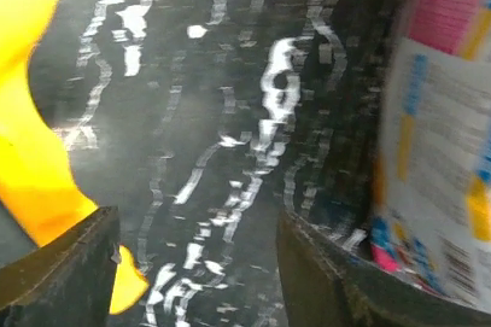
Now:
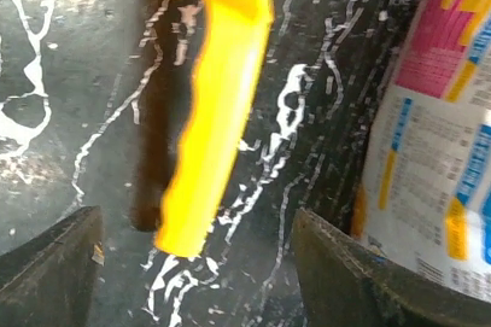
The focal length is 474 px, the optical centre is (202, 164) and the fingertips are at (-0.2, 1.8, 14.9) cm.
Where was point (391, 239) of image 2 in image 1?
[413, 215]
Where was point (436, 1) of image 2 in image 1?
out of view
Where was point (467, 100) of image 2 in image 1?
[486, 59]
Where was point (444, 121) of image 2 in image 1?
[461, 83]
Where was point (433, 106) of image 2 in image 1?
[449, 65]
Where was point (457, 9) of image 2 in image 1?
out of view
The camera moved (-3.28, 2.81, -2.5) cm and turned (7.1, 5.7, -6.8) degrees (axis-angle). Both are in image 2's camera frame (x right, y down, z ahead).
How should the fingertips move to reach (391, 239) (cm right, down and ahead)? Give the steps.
Match in image 1: (413, 215)
Lens distortion: small
With the camera's turn undone = (413, 215) rotated by (-7.1, -5.7, 6.8) degrees = (352, 294)
Parallax in y = 294 - 239 = 55 px
Pixels from centre = 294 - 164 = 130 px
Depth = (focal length * move down - pixels from centre * move ahead) / parallax = (474 * 2.81 - 130 * (-2.5)) / 55 = (1331.94 - (-325)) / 55 = 1656.94 / 55 = 30.1 cm
Right of the camera = (x - centre x) * depth / focal length = (391 - 202) * 30.1 / 474 = 12.0 cm
Down from the camera = (y - centre y) * depth / focal length = (239 - 164) * 30.1 / 474 = 4.8 cm
From the fingertips = (right, down, depth) - fingertips = (12.0, 4.8, 30.1) - (-0.2, 1.8, 14.9) = (12.2, 3.0, 15.2) cm
Between the fingers? no
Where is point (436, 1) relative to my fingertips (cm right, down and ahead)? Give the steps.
Match in image 1: out of view, so can't triangulate
Depth: about 28.0 cm
Right of the camera: about 14.0 cm
Down from the camera: about -9.7 cm
From the fingertips = (right, down, depth) - fingertips = (14.0, -9.7, 28.0) - (-0.2, 1.8, 14.9) = (14.2, -11.5, 13.1) cm
Between the fingers? no
